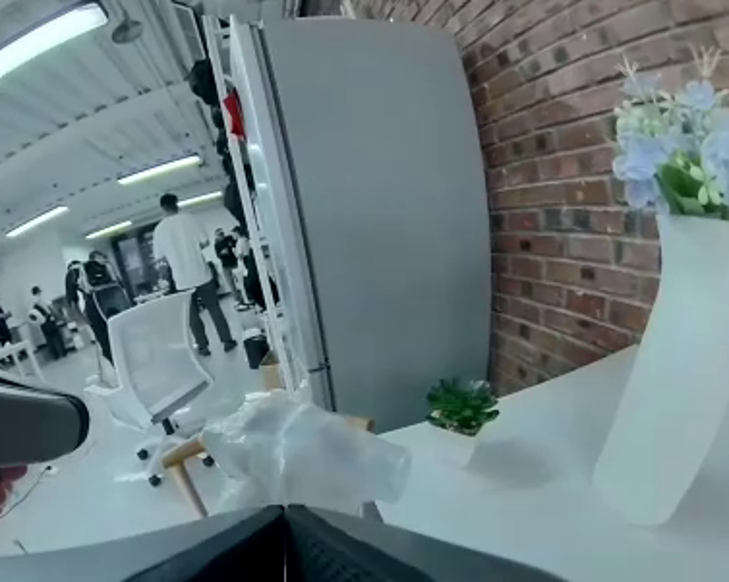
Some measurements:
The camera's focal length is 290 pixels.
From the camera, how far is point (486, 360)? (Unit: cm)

Roughly 89.1 centimetres.

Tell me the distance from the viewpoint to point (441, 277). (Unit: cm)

78.4 centimetres from the camera.

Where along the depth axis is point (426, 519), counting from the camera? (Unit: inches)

Depth: 8.4 inches.

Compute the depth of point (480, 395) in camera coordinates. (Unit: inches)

Close to 10.6 inches.

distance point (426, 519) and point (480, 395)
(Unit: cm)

Somewhere around 12.4 centimetres.

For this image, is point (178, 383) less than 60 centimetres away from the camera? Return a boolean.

False

